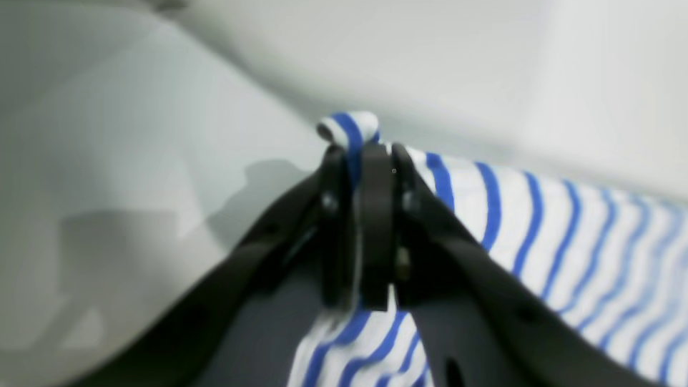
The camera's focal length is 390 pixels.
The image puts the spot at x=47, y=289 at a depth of 18 cm.
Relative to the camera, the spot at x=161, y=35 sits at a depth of 19 cm.
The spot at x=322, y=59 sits 19 cm from the camera.
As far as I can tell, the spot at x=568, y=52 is 19 cm from the camera.
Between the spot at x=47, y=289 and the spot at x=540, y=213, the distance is 23 cm.
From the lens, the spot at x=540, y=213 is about 18 cm away.
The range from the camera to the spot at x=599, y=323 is 18 cm.
